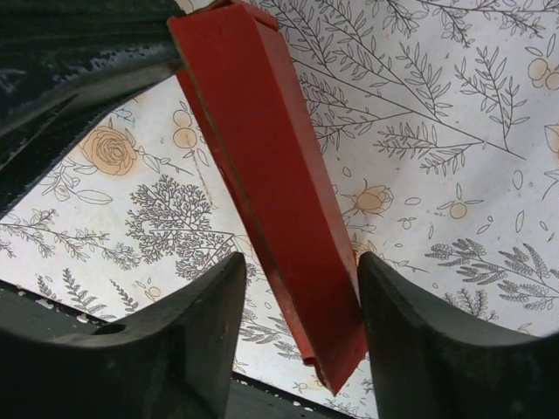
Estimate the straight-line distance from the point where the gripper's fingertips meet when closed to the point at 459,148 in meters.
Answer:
0.105

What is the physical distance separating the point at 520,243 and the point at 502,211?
0.024m

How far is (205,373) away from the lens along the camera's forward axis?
9.0cm

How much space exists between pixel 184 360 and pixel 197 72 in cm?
6.8

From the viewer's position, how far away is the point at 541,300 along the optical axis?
215mm

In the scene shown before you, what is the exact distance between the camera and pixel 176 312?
8.7cm

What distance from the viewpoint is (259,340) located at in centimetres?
24.9

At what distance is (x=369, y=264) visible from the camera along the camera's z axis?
4.90 inches

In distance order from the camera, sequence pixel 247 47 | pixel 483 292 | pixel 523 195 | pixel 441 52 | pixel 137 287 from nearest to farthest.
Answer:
pixel 247 47 < pixel 441 52 < pixel 523 195 < pixel 483 292 < pixel 137 287

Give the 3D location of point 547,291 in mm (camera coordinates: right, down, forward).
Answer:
(159, 49, 212)

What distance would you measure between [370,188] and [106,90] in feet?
0.472

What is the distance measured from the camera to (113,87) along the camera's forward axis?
0.296ft

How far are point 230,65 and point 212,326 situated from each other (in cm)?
6.7

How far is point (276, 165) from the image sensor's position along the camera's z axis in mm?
108

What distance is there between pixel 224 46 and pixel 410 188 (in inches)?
5.31

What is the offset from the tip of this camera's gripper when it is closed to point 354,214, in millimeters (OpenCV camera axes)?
(33, -17, 59)

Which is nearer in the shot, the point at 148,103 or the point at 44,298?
the point at 148,103

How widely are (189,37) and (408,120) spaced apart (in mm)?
125

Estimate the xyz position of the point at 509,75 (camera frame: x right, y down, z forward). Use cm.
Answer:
(10.9, -6.4, 17.2)

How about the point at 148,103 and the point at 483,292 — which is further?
the point at 483,292

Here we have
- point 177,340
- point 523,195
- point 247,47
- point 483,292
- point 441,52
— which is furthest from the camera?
point 483,292

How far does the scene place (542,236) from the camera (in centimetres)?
20.0

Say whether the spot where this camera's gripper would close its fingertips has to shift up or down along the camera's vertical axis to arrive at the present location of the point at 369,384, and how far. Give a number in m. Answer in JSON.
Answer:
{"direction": "down", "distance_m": 0.101}

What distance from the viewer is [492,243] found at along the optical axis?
0.672 ft

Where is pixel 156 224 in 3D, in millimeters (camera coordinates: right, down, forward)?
(-71, 9, 223)

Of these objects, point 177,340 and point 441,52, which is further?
point 441,52

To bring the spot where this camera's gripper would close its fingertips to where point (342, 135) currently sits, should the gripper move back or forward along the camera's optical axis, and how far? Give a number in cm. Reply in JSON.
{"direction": "forward", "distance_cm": 4.3}
